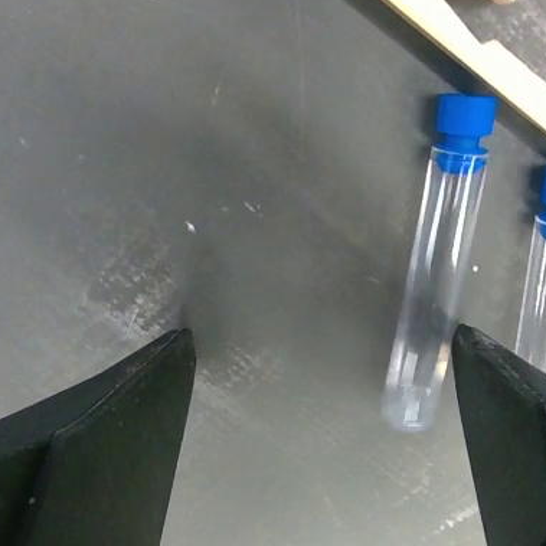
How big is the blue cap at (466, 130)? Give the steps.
Actual size ≈ 1.8 cm
Endpoints: (466, 94), (466, 172)
Size in pixels = 172 − 94 = 78 px
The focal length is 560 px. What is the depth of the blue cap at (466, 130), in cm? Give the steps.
Distance from the camera = focal length × actual size / size in pixels = 560 × 1.8 / 78 = 12.9 cm
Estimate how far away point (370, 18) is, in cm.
12.4
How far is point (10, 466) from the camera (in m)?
0.07
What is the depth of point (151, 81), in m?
0.13
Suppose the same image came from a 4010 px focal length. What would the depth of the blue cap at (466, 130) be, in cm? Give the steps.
Distance from the camera = focal length × actual size / size in pixels = 4010 × 1.8 / 78 = 92.5 cm
